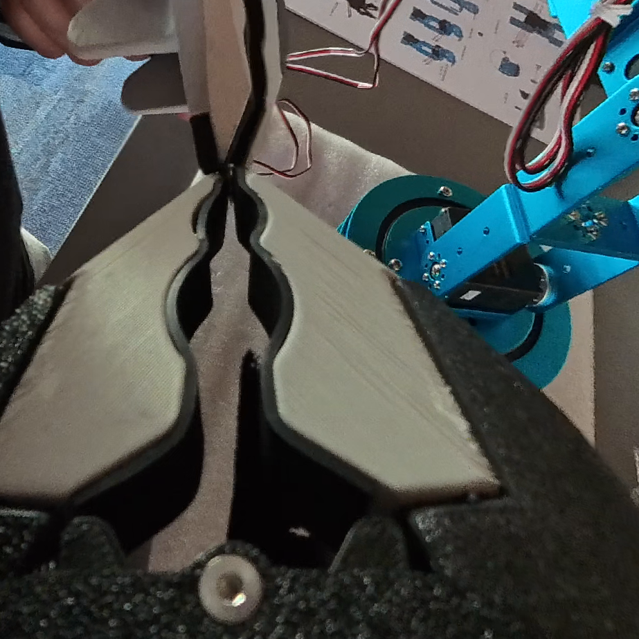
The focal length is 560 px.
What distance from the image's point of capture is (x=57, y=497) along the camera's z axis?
6.4 centimetres

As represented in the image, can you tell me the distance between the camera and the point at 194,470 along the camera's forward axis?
0.257ft

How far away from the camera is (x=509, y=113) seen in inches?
19.02

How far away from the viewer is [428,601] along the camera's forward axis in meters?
0.06

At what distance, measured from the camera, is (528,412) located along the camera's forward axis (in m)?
0.08

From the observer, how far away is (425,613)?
5.7 centimetres

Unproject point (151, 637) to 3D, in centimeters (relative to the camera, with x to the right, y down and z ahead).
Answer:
(-1.5, 2.7, 5.2)

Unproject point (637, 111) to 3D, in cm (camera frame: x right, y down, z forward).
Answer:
(9.1, -6.3, 17.0)

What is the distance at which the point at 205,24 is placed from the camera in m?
0.14

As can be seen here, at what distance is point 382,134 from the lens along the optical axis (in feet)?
1.36

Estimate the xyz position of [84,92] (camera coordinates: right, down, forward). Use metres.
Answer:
(-0.739, -0.721, 1.567)

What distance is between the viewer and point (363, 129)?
0.41 meters
